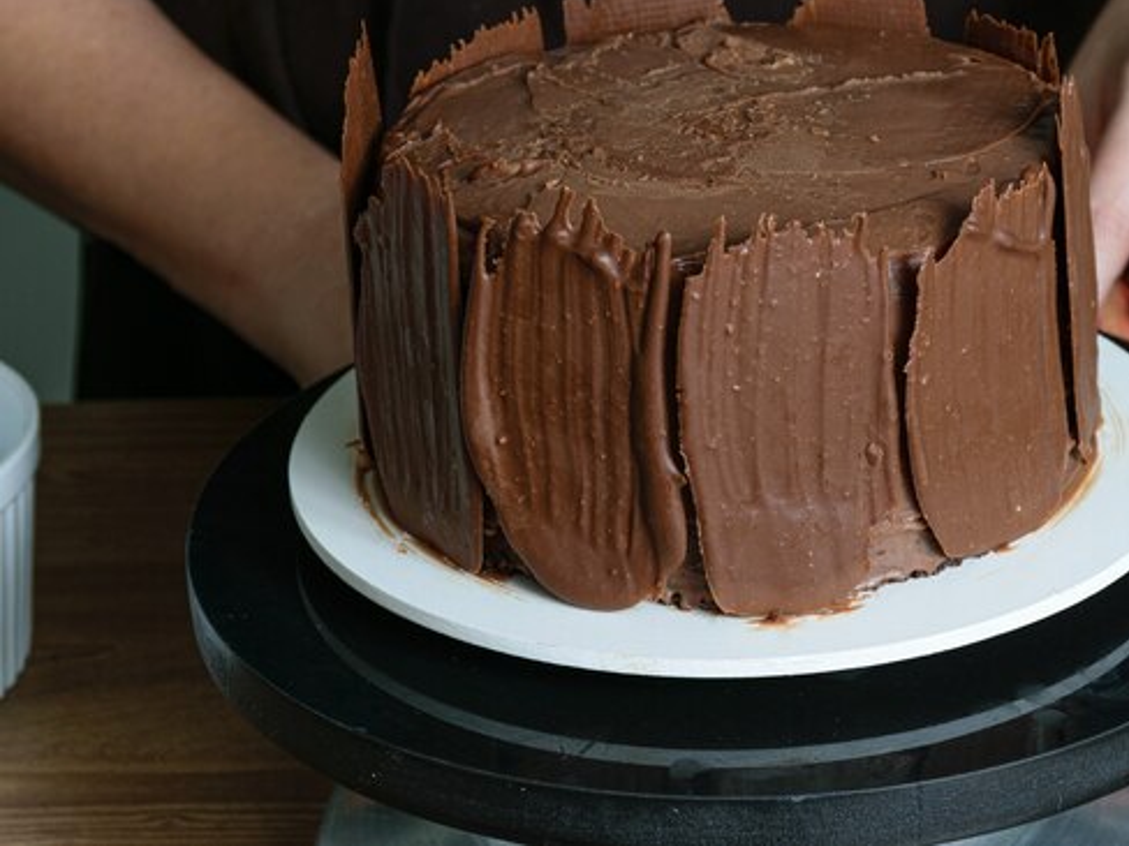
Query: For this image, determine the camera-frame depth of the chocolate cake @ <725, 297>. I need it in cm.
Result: Around 67.1 centimetres.
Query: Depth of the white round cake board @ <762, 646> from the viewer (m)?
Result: It's roughly 0.684 metres from the lens.
